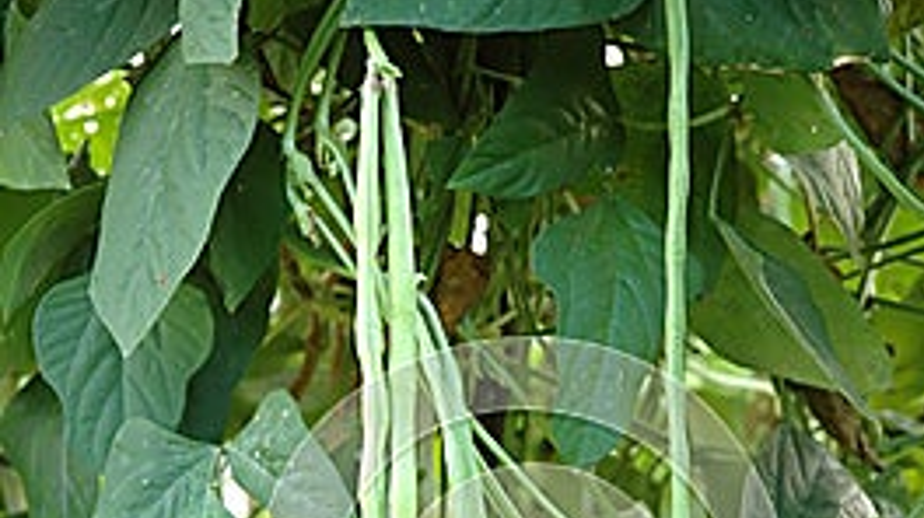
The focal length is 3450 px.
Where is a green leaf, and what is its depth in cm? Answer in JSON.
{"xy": [169, 187], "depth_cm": 132.7}
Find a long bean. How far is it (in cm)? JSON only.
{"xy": [677, 516], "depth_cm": 121.3}
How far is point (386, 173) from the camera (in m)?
1.204
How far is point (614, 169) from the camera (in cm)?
141.7
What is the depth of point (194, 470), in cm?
132.2
